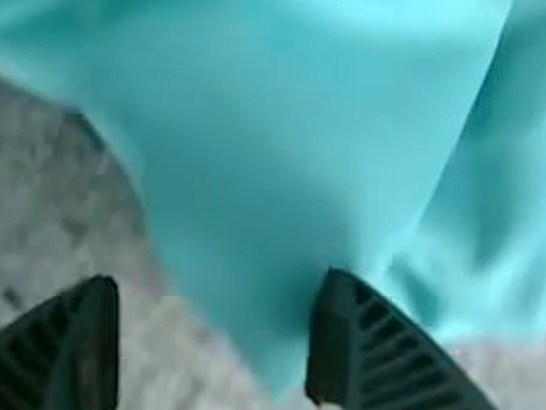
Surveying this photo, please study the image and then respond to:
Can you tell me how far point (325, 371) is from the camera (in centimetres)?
12.0

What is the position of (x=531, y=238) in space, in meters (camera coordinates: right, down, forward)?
(0.039, 0.005, 0.134)

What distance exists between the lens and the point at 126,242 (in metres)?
0.154

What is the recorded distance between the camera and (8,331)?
109 millimetres

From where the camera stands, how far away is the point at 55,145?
0.501 ft

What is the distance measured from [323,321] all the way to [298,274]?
13 mm

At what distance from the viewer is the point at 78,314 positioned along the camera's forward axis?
0.114 m

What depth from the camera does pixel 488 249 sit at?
133 mm

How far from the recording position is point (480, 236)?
0.438 ft

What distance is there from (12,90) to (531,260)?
3.68 inches

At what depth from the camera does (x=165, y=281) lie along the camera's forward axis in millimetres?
155

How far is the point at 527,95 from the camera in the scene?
0.139 metres

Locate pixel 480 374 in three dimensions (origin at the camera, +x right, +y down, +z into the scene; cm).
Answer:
(3.8, 3.1, 16.3)

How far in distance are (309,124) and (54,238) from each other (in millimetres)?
54

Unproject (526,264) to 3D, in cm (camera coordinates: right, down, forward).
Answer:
(3.8, 0.9, 13.3)

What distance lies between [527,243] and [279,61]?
4.7 cm

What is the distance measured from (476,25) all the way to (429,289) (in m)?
0.041
